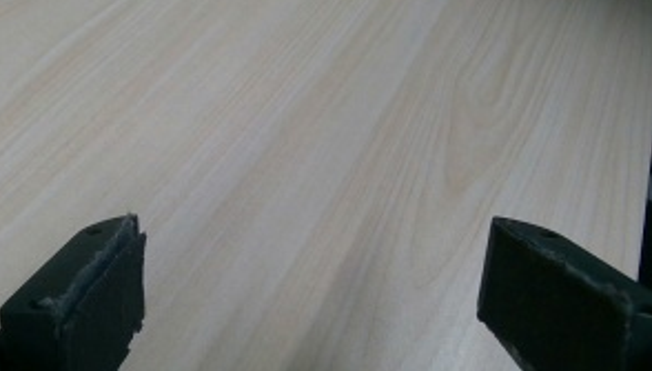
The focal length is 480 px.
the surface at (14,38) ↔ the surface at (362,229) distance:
15.3 cm
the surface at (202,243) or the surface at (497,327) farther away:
the surface at (202,243)
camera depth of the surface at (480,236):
17.4 cm
